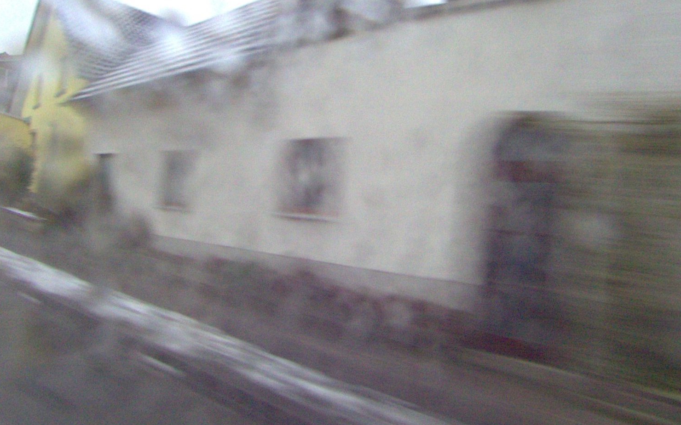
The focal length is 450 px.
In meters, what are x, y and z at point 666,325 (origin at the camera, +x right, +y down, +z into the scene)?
(2.89, 0.97, 4.22)

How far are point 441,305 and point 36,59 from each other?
2137 centimetres

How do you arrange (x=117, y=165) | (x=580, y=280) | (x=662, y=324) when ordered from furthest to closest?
(x=117, y=165) > (x=580, y=280) > (x=662, y=324)

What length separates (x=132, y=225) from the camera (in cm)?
904

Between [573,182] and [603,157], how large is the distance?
530 millimetres

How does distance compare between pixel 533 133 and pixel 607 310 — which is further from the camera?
pixel 533 133

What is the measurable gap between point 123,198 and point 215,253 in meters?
3.54

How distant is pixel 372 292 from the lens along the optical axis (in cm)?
572

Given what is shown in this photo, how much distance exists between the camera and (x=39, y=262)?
7.37 m

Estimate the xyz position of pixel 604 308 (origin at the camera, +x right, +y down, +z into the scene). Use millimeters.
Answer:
(2425, 854, 4344)

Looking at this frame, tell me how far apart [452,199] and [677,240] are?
2.06m

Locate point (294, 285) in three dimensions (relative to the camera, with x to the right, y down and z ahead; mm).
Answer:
(-654, 989, 6379)

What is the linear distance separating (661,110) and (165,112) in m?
8.08

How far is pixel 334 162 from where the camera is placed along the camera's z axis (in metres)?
6.19

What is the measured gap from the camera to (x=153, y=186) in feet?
29.8

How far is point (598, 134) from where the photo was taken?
4567 millimetres

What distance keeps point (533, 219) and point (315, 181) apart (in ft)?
9.68

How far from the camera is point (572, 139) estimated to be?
4827 millimetres

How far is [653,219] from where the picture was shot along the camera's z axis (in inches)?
170

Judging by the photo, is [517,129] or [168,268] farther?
[168,268]

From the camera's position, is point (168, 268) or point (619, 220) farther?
point (168, 268)

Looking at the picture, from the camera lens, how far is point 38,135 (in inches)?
707

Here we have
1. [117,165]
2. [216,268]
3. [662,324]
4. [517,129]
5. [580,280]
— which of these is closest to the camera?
[662,324]
